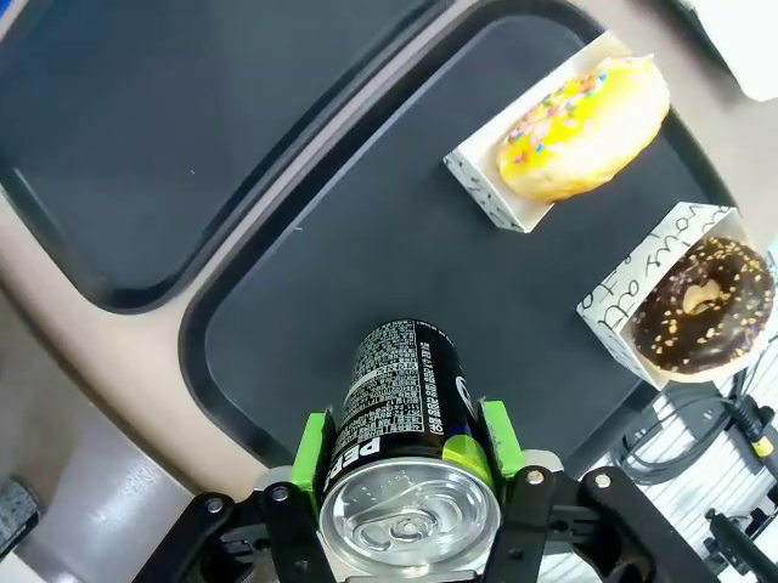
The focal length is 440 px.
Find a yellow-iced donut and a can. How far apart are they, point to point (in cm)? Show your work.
Yellow-iced donut: pixel (587, 130), depth: about 14.9 cm
Can: pixel (409, 507), depth: about 10.6 cm
Offset in the image plane: about 13.9 cm
Depth offset = 14.9 - 10.6 = 4.3 cm
Distance = sqrt(offset in the image plane^2 + depth offset^2) = sqrt(13.9^2 + 4.3^2) = 14.5 cm
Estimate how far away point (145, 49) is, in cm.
21.5
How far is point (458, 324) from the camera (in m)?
0.256
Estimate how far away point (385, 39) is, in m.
0.220
